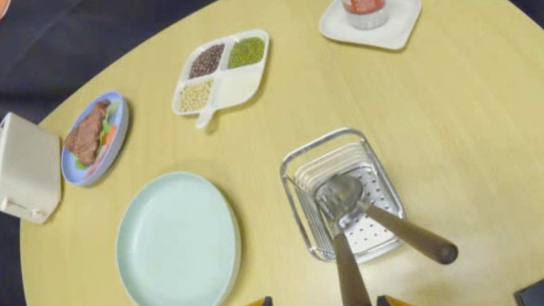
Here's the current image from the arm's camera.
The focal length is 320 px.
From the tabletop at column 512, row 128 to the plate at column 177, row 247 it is 41 cm.
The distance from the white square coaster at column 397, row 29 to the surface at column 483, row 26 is 12 cm.
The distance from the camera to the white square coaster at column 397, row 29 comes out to 38 cm.
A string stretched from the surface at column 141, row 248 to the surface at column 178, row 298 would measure 10 cm.
